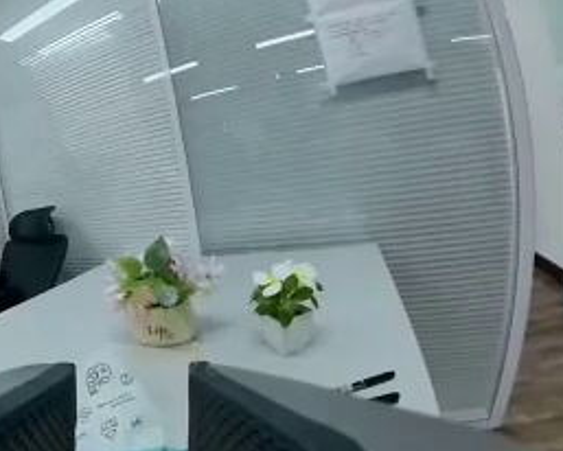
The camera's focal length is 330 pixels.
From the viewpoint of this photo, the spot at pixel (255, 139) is 45 inches away.
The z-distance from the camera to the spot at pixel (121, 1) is 41 inches.
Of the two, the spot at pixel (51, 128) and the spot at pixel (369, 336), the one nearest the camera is the spot at pixel (369, 336).
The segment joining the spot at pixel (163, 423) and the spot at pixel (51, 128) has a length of 54 inches.
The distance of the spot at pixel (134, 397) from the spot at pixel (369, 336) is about 16 inches.
